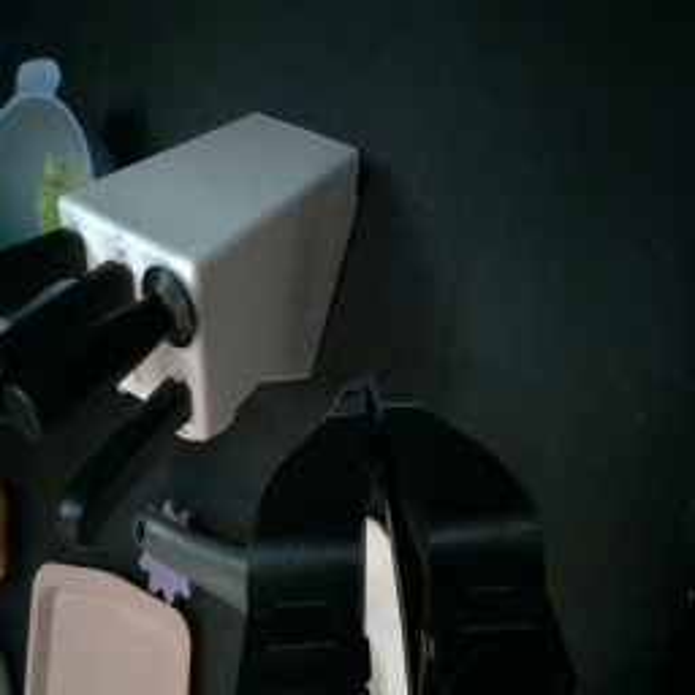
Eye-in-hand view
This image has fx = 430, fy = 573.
**Question:** Which has more distance from the camera: the point at (42,31) or the point at (639,571)?
**Answer:** The point at (42,31)

**Question:** Which of the two, the point at (6,177) or the point at (107,462), is further from the camera?
**Answer:** The point at (6,177)

**Question:** Work out how far the point at (443,623) is from the camera's viewpoint.
**Answer:** 70 millimeters

**Question:** What distance separates the point at (128,674) from the camera?
**Answer:** 315 millimeters

**Question:** Depth of the point at (6,547) from the viewer?
**Answer:** 352 millimeters

